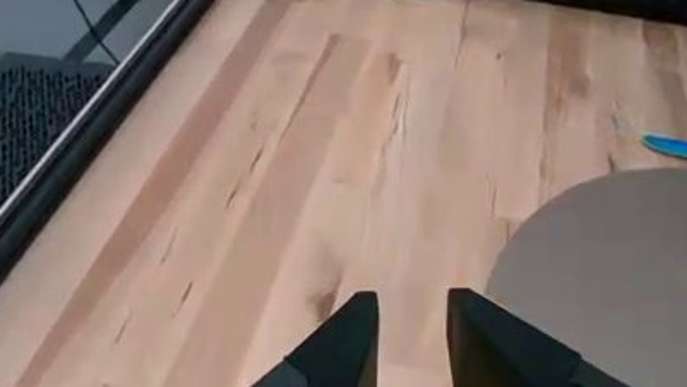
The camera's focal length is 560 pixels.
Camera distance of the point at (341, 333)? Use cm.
Approximately 8.3 cm.
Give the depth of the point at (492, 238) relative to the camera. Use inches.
16.4 in from the camera.
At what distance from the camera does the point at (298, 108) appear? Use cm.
The depth is 51.1 cm.
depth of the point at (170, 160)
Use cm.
Somewhere near 46.9 cm.
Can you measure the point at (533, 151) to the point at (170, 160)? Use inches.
That's roughly 12.1 in.
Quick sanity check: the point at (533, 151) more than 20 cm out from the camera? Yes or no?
yes
